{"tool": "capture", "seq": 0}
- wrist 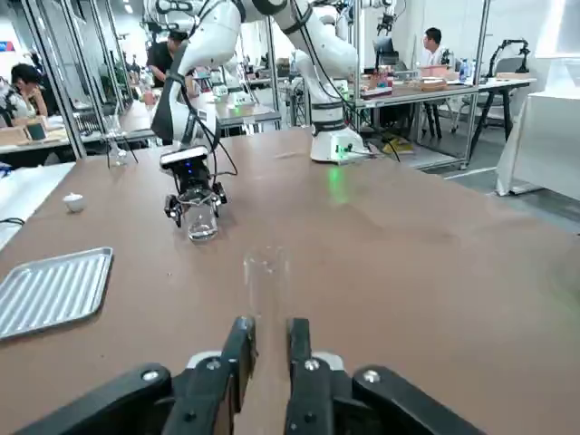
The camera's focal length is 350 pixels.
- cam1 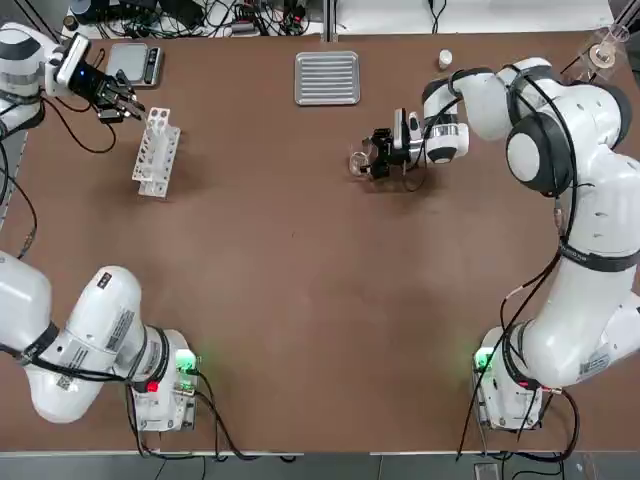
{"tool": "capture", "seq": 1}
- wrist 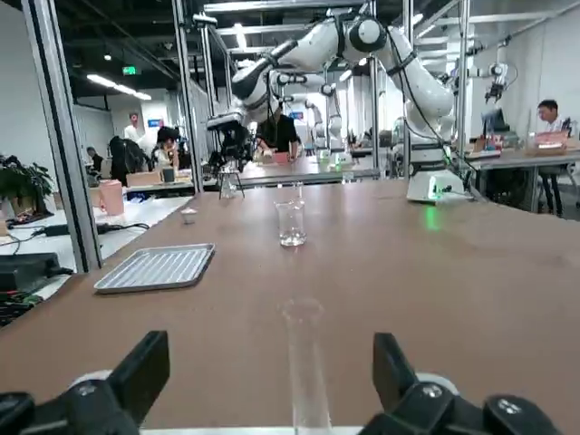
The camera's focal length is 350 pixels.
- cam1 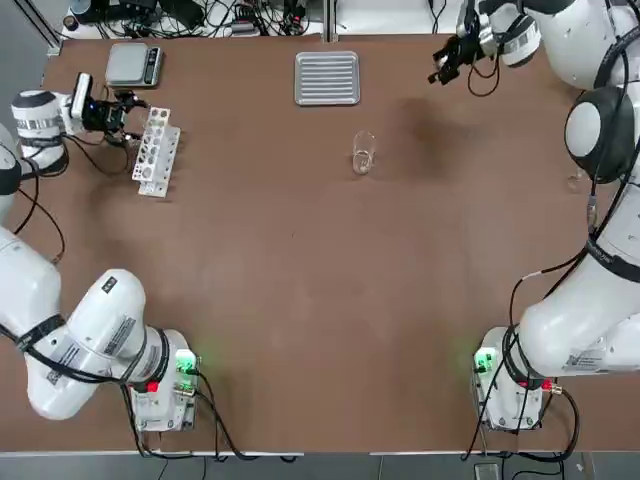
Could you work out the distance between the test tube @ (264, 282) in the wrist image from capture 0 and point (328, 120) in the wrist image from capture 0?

It comes to 46.3 inches.

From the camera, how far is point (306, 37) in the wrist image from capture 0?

It's roughly 40.8 inches from the lens.

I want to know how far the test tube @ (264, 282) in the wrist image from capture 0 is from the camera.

About 5.6 inches from the camera.

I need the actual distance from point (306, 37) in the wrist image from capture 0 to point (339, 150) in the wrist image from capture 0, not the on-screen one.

The distance is about 15.6 inches.

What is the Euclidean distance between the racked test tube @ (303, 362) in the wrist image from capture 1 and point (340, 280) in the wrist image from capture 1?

It's about 9.7 inches.

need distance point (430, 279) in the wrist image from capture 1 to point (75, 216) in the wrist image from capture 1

Approximately 28.0 inches.

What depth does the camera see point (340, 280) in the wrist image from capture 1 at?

The camera is 25.0 inches from point (340, 280) in the wrist image from capture 1.

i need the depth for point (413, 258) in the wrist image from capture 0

About 26.5 inches from the camera.

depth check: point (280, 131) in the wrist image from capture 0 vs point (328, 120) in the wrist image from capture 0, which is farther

The farther one is point (280, 131) in the wrist image from capture 0.

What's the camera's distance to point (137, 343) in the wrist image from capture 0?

Approximately 20.6 inches.

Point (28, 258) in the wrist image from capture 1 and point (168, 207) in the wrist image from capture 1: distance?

Roughly 34.8 inches in a straight line.

